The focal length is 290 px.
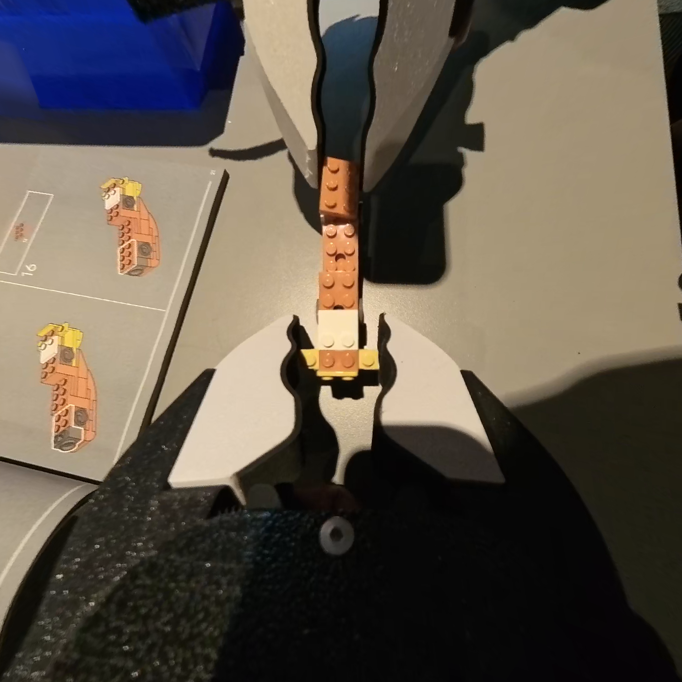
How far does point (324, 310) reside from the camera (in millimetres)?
117

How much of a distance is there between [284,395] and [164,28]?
19.3cm

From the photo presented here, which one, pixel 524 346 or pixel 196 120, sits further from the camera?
pixel 196 120

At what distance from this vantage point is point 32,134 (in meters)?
0.19

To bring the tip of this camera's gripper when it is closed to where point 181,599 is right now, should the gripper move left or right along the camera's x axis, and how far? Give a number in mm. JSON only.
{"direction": "left", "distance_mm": 23}

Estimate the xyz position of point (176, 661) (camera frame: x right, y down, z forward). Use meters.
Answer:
(-0.021, 0.041, 0.037)

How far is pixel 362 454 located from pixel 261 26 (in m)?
0.17

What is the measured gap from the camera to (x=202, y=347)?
15.3 cm

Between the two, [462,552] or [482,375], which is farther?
[482,375]

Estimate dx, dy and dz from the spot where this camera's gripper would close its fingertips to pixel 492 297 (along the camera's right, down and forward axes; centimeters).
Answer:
(7.9, -1.2, 0.6)

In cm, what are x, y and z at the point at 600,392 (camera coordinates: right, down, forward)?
(12.2, 2.4, 13.5)

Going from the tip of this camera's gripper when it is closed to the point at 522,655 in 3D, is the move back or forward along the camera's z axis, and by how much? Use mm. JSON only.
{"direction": "back", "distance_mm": 105}

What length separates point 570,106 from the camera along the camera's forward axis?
0.559ft

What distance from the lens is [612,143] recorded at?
163 millimetres

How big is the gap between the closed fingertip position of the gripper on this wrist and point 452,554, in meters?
0.11

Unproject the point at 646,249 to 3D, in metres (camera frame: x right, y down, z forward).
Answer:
(0.158, -0.048, 0.148)

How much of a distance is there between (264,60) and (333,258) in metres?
0.07

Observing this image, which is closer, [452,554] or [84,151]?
[452,554]

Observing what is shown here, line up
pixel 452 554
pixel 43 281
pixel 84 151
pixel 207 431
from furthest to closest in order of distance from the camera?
1. pixel 84 151
2. pixel 43 281
3. pixel 207 431
4. pixel 452 554

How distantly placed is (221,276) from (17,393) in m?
0.12

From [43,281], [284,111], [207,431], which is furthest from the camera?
[43,281]

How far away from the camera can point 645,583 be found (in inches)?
4.61

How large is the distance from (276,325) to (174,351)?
0.247 feet

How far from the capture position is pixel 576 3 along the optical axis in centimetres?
18.7

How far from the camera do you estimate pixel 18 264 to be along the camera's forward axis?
168 millimetres

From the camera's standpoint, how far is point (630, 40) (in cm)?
17.8

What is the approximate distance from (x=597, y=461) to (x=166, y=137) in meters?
0.30
